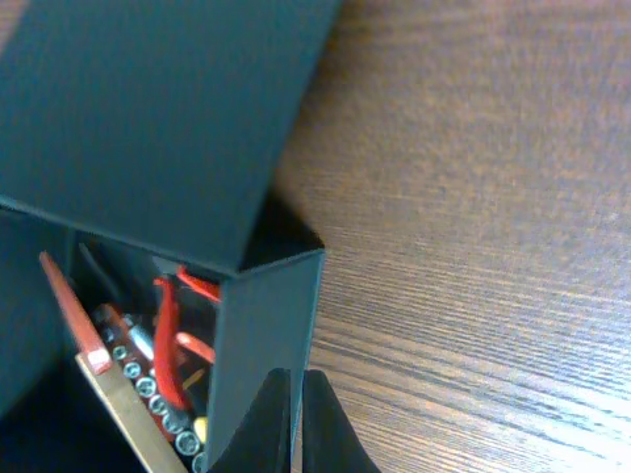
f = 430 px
Find the depth of the spot at x=212, y=442.
About 16.1 centimetres
Which object has the greater depth, the spot at x=25, y=105 or the spot at x=97, y=288?
The spot at x=97, y=288
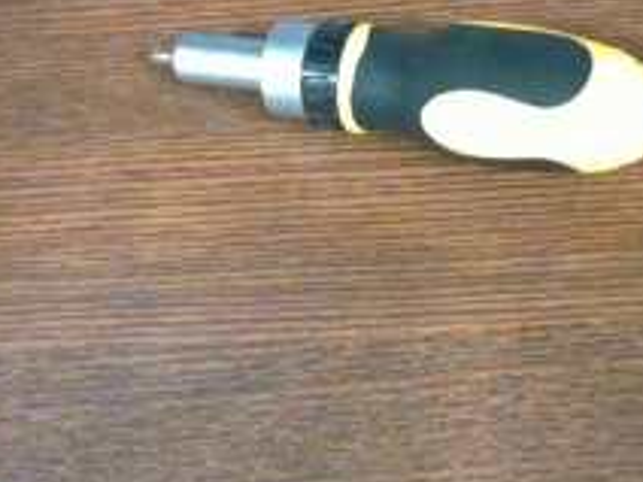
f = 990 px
Find the depth of the spot at x=313, y=237.
About 21.9 centimetres
Which object has the greater depth, the spot at x=407, y=431 or the spot at x=16, y=95?
The spot at x=16, y=95
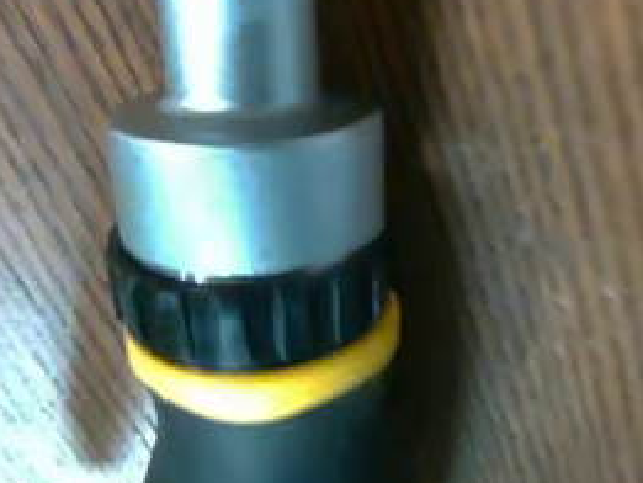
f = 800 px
Find the depth of the spot at x=370, y=410.
About 7.3 centimetres
Which object has the greater depth, the spot at x=245, y=232 or the spot at x=624, y=299?
The spot at x=624, y=299
